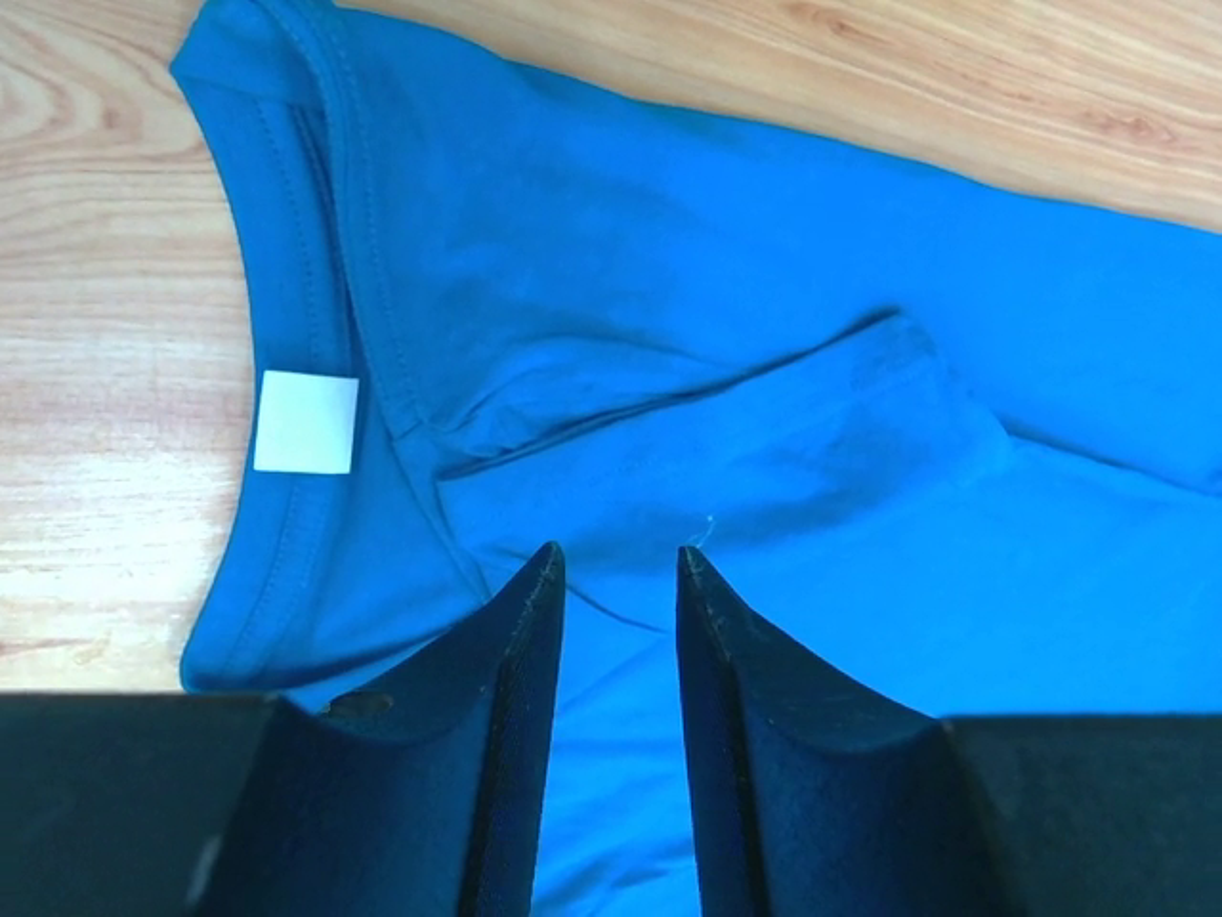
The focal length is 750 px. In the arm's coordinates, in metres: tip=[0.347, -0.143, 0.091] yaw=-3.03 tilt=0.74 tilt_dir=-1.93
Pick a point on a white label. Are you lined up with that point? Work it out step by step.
White label: at (308, 411)
Where the gripper would land if lowered straight down: (520, 483)
Offset right in the picture ≈ -0.056 m
Offset up in the picture ≈ 0.023 m
Picture right, in the arm's axes = (cos(yaw), sin(yaw)) = (cos(-3.03), sin(-3.03)) = (-0.994, -0.111)
Picture up, in the arm's axes = (-sin(yaw), cos(yaw)) = (0.111, -0.994)
Move = offset right × picture right + offset up × picture up = -0.056 × (-0.994, -0.111) + 0.023 × (0.111, -0.994) = (0.058, -0.017) m
Goal = tip + move = (0.347, -0.143) + (0.058, -0.017) = (0.405, -0.160) m
Distance to move = √(0.058² + (-0.017)²) = 0.060 m
Lined up (within 0.02 m)? 0.060 ≥ 0.02, so no
